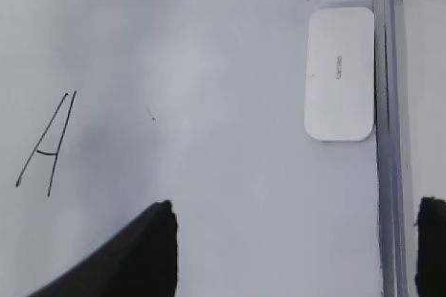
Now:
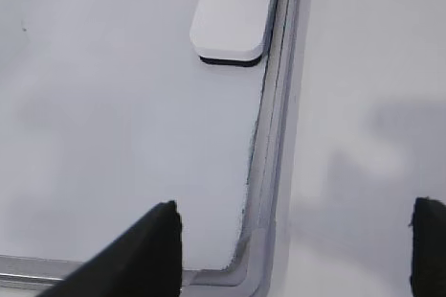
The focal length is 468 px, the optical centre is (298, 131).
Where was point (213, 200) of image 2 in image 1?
[356, 283]
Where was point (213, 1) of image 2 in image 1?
[320, 86]
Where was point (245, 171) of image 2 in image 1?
[377, 254]
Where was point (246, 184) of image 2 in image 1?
[380, 267]
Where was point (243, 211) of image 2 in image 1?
[382, 294]
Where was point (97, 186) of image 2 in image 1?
[261, 273]
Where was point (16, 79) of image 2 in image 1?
[168, 172]
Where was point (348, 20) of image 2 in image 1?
out of view
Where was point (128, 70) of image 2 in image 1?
[256, 153]
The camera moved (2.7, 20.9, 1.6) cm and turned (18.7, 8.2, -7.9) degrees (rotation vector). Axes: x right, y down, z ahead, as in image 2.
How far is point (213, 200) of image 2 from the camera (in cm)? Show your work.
Match in image 1: (356, 283)
Lens distortion: small
Corrected for the turn = (356, 283) rotated by (-18.7, -8.2, 7.9) degrees = (256, 481)
Shift in y = 481 - 200 = 281 px
Pixels from centre = 481 - 131 = 350 px
Depth = (focal length * move down - pixels from centre * move ahead) / shift = (468 * 20.9 - 350 * 1.6) / 281 = (9781.2 - 560) / 281 = 9221.2 / 281 = 32.8 cm
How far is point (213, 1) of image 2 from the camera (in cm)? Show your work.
Match in image 1: (320, 86)
Lens distortion: small
Corrected for the turn = (320, 86) rotated by (-18.7, -8.2, 7.9) degrees = (248, 240)
Shift in y = 240 - 1 = 239 px
Pixels from centre = 240 - 131 = 109 px
Depth = (focal length * move down - pixels from centre * move ahead) / shift = (468 * 20.9 - 109 * 1.6) / 239 = (9781.2 - 174.4) / 239 = 9606.8 / 239 = 40.2 cm
